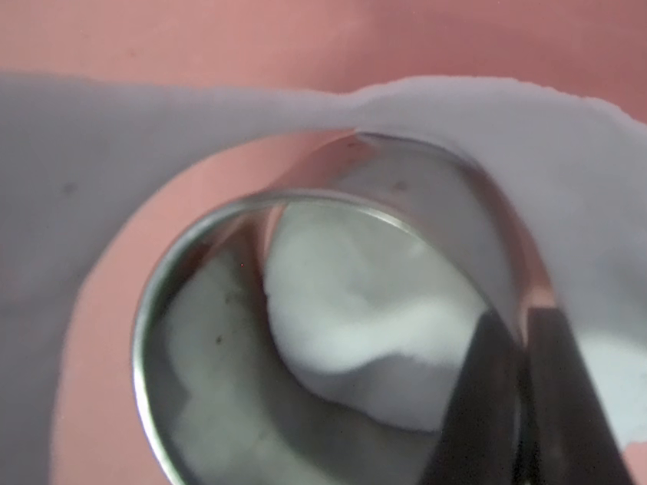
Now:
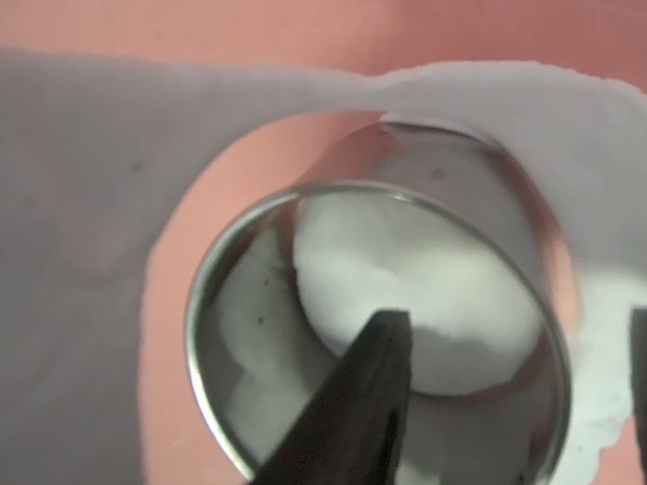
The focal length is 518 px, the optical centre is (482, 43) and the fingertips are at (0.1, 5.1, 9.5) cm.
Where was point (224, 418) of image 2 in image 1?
[171, 444]
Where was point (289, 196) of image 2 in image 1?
[243, 205]
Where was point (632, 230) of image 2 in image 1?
[612, 255]
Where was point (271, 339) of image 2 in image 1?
[229, 361]
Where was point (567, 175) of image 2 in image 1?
[544, 195]
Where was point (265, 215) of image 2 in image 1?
[221, 226]
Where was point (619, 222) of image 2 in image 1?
[599, 245]
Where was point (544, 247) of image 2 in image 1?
[519, 270]
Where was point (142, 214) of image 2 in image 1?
[72, 241]
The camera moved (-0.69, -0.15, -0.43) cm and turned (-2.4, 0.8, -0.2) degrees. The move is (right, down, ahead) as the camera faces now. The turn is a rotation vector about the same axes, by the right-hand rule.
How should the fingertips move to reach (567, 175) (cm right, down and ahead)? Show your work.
Same point in image 1: (544, 195)
Lens distortion: small
With the camera's turn undone = (544, 195) rotated by (2.4, -0.8, 0.2) degrees = (536, 172)
Disparity in x = 536 - 567 = -31 px
Pixels from centre = 536 - 482 = 54 px
Depth = (focal length * move right - pixels from centre * move ahead) / disparity = (518 * (-0.69) - 54 * (-0.43)) / (-31) = (-357.42 - (-23.22)) / (-31) = -334.2 / (-31) = 10.8 cm
Right of the camera ≈ 1.8 cm
Down from the camera ≈ 2.6 cm
From the fingertips = (right, down, depth) - fingertips = (1.8, 2.6, 10.8) - (0.1, 5.1, 9.5) = (1.7, -2.5, 1.3) cm
Between the fingers? no
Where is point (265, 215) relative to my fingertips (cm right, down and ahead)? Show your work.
Same point in image 1: (221, 226)
Lens distortion: small
With the camera's turn undone = (221, 226) rotated by (2.4, -0.8, 0.2) degrees = (215, 202)
Disparity in x = 215 - 265 = -50 px
Pixels from centre = 215 - 482 = -267 px
Depth = (focal length * move right - pixels from centre * move ahead) / disparity = (518 * (-0.69) - (-267) * (-0.43)) / (-50) = (-357.42 - 114.81) / (-50) = -472.23 / (-50) = 9.4 cm
Right of the camera ≈ -4.0 cm
Down from the camera ≈ 2.9 cm
From the fingertips = (right, down, depth) - fingertips = (-4.0, 2.9, 9.4) - (0.1, 5.1, 9.5) = (-4.1, -2.2, -0.1) cm
Between the fingers? no
